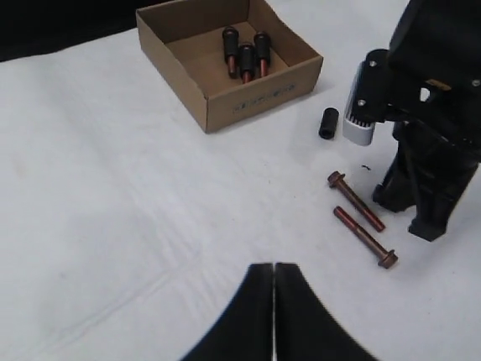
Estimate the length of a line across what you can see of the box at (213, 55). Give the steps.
Real size ≈ 15.5 cm
Edge pixels: (162, 76), (287, 26)
Size in the image = √((287 - 162)² + (76 - 26)²) = 135 px
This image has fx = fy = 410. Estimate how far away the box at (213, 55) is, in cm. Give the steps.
Distance from the camera = focal length × real size / size in the image = 410 × 15.5 / 135 = 47.1 cm
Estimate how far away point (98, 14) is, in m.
0.52
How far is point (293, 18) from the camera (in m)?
0.57
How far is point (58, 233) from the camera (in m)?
0.35
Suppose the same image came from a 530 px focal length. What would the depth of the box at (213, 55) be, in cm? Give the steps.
Distance from the camera = focal length × real size / size in the image = 530 × 15.5 / 135 = 60.9 cm
